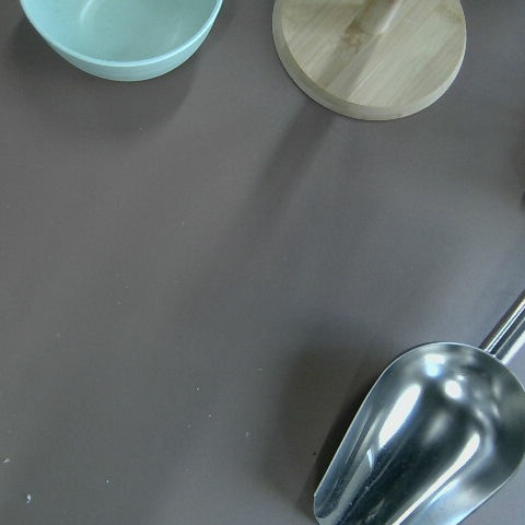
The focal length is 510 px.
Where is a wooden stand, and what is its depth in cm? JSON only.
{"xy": [373, 59], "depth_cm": 37.6}
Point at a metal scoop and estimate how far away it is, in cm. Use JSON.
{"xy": [439, 434], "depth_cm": 32.1}
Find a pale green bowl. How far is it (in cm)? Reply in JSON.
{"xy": [115, 38], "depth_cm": 37.0}
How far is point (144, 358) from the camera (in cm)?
33.3
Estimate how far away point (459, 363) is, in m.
0.31
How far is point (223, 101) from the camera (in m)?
0.37
